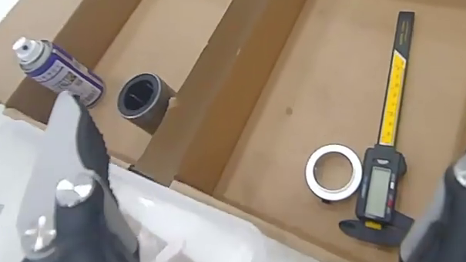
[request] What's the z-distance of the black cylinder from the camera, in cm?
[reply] 38.1
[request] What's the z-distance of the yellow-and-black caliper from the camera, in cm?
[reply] 33.2
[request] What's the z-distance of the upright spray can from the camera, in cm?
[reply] 39.9
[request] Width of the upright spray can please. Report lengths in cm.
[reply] 4.6
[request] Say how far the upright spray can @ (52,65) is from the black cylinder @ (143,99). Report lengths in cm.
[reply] 11.6
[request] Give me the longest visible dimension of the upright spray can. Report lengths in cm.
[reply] 11.3
